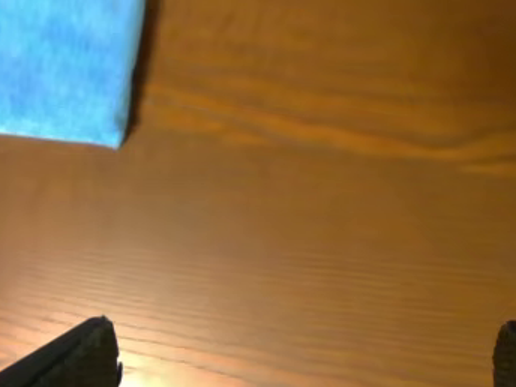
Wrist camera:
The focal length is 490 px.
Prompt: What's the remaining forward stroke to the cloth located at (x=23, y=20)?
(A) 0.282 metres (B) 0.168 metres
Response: (A) 0.282 metres

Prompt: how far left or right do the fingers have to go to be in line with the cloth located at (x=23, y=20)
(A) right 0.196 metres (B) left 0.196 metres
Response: (B) left 0.196 metres

